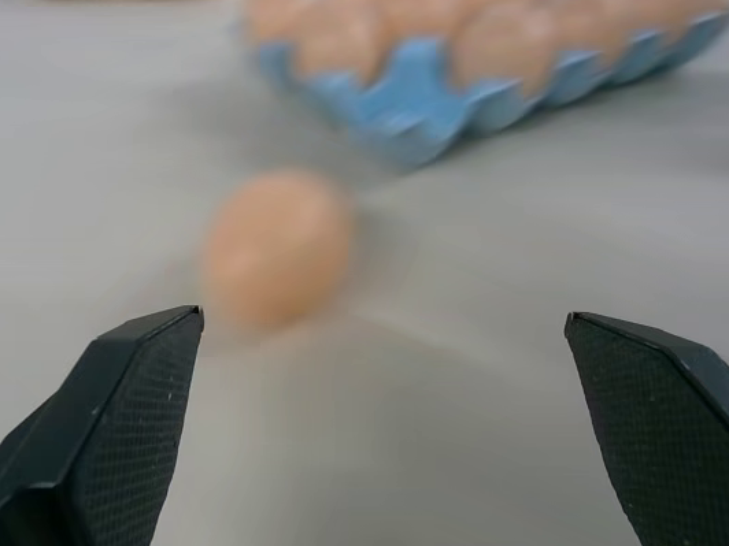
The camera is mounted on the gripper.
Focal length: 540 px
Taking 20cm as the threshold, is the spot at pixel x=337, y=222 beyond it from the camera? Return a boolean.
false
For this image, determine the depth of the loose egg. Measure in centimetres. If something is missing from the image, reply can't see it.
14cm
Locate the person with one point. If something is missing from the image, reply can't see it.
can't see it
